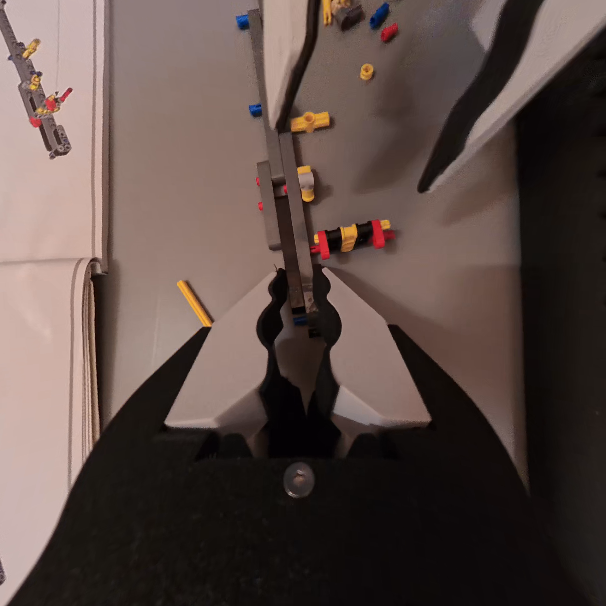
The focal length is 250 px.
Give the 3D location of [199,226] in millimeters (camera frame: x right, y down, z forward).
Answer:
(-65, -48, 159)

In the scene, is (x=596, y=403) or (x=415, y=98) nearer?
(x=596, y=403)

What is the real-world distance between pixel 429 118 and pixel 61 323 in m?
0.249

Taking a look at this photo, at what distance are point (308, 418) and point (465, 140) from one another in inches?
5.59

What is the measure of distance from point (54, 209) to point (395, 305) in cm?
22.0

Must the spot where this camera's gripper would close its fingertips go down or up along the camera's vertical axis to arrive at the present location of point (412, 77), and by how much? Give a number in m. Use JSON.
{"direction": "up", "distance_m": 0.127}

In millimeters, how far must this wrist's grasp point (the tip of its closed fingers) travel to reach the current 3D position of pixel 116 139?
156

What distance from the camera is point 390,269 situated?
0.149 metres

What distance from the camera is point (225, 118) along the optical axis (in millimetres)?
165

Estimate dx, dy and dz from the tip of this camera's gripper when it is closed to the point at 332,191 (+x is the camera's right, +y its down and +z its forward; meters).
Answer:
(0.018, -0.054, 0.003)

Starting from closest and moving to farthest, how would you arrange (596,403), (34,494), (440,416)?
(440,416)
(596,403)
(34,494)

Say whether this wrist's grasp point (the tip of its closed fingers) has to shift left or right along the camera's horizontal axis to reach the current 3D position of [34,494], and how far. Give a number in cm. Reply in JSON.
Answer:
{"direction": "left", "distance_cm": 15.3}

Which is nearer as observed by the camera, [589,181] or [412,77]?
[589,181]

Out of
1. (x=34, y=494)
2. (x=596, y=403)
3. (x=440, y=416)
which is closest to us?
(x=440, y=416)

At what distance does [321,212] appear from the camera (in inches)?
6.11

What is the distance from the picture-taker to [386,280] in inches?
5.87

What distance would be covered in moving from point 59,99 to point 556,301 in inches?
12.71

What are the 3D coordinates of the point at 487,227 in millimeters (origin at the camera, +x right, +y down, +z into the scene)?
(107, -44, 148)

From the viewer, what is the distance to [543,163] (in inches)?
5.39

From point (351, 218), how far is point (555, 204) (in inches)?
4.09

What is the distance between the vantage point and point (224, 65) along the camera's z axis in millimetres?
168

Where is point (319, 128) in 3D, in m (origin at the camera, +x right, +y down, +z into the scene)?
(0.010, -0.110, 0.160)

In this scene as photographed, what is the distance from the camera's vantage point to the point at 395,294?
0.486 ft

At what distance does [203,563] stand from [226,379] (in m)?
0.040

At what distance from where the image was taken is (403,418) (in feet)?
0.213

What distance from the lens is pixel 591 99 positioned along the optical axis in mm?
131
